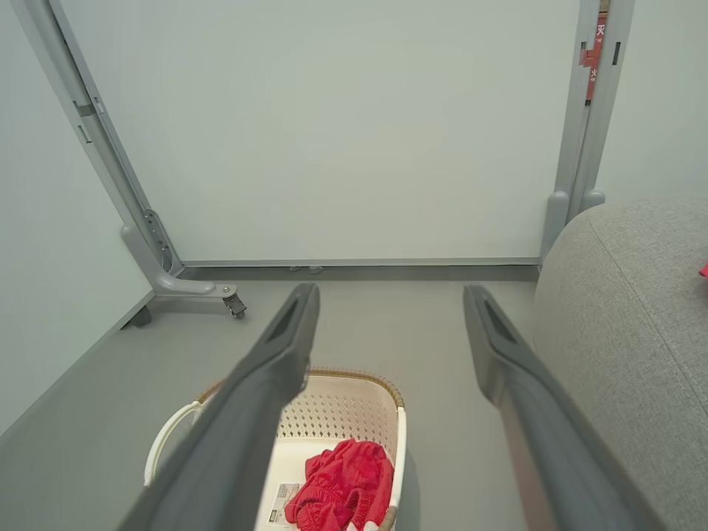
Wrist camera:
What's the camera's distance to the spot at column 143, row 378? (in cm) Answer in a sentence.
The range from the camera to the spot at column 143, row 378 is 78.6 centimetres.
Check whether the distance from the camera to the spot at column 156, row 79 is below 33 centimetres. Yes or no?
no
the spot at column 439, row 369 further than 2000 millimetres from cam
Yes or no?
no
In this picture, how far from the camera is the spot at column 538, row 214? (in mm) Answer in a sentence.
Relative to the camera, the spot at column 538, row 214 sits at a depth of 735 millimetres.
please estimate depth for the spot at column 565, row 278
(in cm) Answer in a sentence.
Along the camera's viewing axis, the spot at column 565, row 278 is 41.6 centimetres out.
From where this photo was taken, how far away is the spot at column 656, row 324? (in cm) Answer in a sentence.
Measured from the camera, the spot at column 656, row 324 is 27.5 centimetres away.
